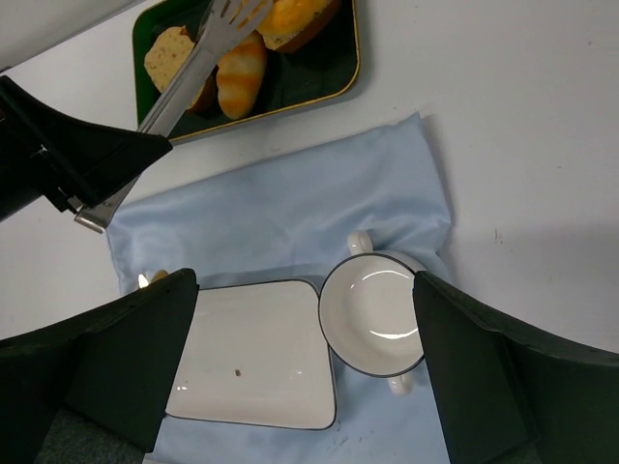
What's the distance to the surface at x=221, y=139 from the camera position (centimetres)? about 46.7 cm
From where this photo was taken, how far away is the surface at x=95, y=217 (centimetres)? about 30.5 cm
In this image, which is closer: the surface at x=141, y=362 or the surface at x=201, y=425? the surface at x=141, y=362
